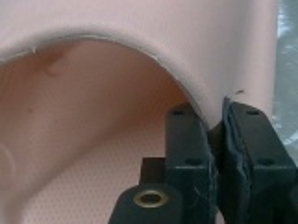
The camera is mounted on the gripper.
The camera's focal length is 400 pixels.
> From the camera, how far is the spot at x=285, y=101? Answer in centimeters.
19.4 cm
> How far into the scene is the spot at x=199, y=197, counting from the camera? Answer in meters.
0.084 m
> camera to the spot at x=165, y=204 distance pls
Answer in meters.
0.076 m
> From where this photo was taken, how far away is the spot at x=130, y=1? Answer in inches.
4.3 in
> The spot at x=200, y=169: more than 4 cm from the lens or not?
yes
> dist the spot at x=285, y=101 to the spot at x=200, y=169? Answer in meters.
0.126 m
